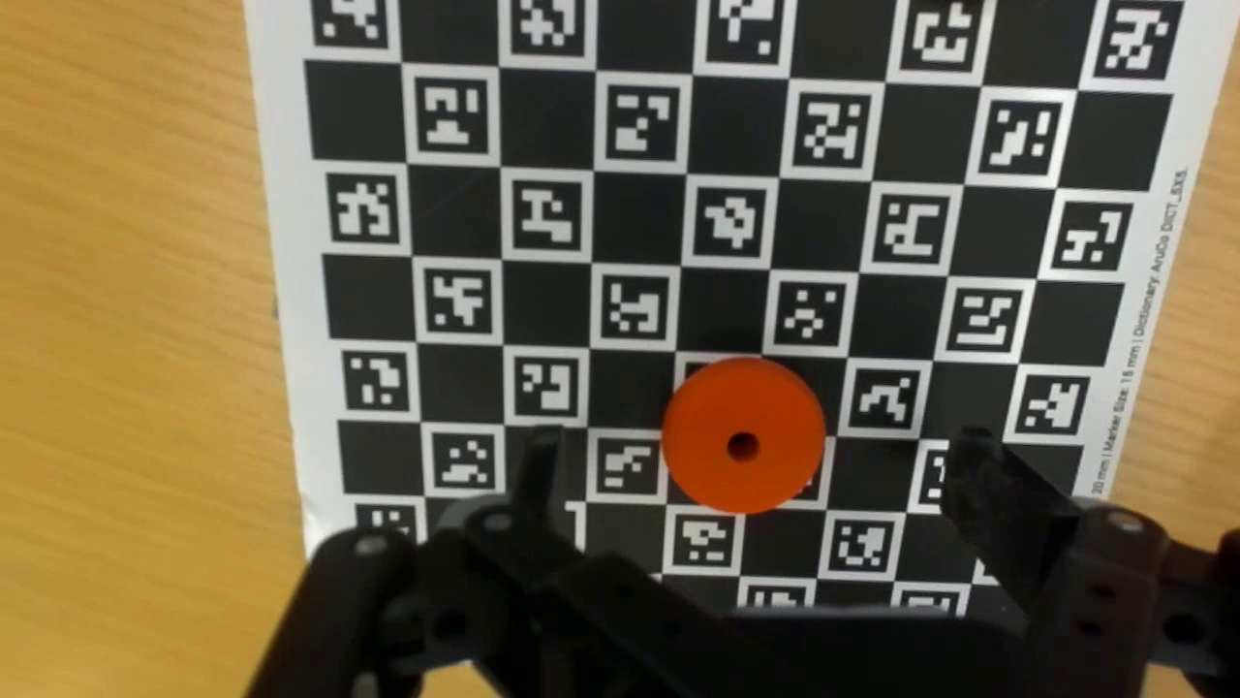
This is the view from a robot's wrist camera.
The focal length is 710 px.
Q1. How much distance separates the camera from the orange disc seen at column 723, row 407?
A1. That's 6.2in.

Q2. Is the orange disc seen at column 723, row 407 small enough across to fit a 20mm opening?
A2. no

